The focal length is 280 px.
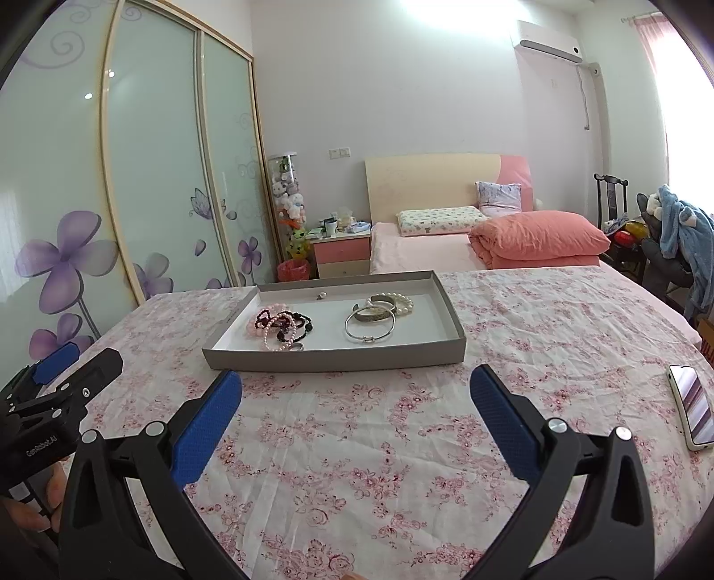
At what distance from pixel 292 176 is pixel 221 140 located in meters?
0.68

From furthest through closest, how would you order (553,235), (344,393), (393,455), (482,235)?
(482,235) → (553,235) → (344,393) → (393,455)

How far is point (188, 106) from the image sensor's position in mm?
1120

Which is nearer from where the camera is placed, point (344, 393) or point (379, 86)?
point (344, 393)

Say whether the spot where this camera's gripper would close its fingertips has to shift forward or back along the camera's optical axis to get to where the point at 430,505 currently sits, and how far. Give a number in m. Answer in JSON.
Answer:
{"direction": "forward", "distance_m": 0.019}

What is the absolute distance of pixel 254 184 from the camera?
2.02 metres

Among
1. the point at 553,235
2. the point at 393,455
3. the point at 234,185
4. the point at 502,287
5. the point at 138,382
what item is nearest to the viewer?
the point at 393,455

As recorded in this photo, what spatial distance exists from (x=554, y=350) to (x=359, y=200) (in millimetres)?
2175

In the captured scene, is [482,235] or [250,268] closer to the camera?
[482,235]

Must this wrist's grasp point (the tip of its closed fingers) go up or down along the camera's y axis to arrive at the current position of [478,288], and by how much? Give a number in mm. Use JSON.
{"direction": "up", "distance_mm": 39}

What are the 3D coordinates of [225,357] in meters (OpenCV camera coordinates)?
(-0.163, 0.084, 0.308)

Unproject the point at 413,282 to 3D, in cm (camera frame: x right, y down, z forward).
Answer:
(9.7, -1.3, 46.4)

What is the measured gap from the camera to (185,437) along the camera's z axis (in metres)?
0.06

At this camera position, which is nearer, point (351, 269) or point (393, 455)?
point (393, 455)

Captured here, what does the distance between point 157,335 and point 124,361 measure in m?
0.09

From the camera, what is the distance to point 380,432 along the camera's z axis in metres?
0.22

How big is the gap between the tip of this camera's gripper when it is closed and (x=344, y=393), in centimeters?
16.2

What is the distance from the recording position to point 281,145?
210.1cm

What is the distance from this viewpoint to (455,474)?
0.17 m

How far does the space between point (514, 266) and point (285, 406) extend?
3.899 ft

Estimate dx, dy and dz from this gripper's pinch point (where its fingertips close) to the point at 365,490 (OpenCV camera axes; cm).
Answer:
(0.6, 11.7, 4.0)

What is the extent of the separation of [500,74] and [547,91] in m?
0.54

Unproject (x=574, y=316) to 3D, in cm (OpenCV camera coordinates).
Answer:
(32.8, 4.1, 31.8)

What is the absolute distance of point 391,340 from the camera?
348 millimetres

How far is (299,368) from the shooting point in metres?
0.30

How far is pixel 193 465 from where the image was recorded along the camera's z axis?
6.1cm

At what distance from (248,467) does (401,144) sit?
92.42 inches
